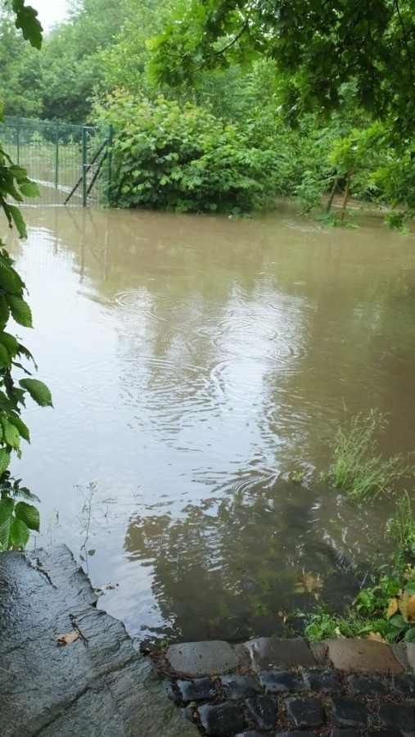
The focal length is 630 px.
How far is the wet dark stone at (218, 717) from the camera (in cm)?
237.1
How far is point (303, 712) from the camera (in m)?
2.46
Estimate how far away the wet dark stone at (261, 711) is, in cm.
243.8
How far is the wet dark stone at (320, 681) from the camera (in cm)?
266.2
